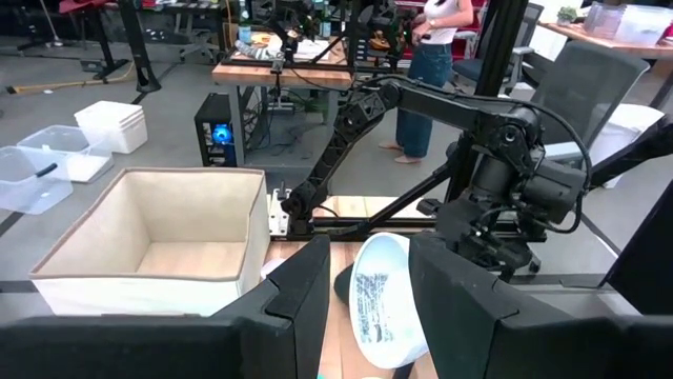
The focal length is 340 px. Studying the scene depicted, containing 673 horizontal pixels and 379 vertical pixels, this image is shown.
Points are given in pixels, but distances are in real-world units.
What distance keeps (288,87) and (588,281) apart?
2.20m

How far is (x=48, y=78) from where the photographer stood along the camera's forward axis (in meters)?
3.37

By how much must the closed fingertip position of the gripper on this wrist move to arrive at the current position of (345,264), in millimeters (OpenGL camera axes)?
(3, -149, -688)

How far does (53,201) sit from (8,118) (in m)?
1.34

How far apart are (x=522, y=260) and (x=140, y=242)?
73.0cm

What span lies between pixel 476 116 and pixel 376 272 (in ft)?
0.88

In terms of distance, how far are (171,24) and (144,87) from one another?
0.98 meters

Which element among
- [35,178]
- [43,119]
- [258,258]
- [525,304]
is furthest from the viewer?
[43,119]

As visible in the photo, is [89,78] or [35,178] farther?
[89,78]

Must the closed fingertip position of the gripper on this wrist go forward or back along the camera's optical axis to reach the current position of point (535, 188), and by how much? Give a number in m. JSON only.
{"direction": "forward", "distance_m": 0.350}

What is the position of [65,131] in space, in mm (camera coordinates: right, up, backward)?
(-1897, 427, -2330)

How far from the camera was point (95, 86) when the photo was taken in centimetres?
335.7

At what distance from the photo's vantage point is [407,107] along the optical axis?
1.755ft

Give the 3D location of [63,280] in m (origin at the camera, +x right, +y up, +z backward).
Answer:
(-0.388, -0.123, -0.473)

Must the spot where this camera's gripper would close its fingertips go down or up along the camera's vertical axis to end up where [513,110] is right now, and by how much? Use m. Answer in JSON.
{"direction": "up", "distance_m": 0.134}

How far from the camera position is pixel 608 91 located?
1449mm

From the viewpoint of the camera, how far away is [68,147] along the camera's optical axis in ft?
7.70

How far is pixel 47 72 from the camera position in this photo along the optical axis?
3502 mm

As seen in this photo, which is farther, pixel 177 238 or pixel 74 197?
pixel 74 197

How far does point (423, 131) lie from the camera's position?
2525 mm

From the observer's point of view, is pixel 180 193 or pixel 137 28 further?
pixel 137 28

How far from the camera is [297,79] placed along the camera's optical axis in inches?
72.41

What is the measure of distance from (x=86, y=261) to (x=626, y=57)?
196.7cm

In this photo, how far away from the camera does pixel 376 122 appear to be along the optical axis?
0.57 m

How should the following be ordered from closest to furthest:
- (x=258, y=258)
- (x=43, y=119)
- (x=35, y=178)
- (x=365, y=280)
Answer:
(x=365, y=280), (x=258, y=258), (x=35, y=178), (x=43, y=119)

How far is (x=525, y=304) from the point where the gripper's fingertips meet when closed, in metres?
0.05

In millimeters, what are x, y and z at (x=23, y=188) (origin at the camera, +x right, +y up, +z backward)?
(-1791, 22, -1908)
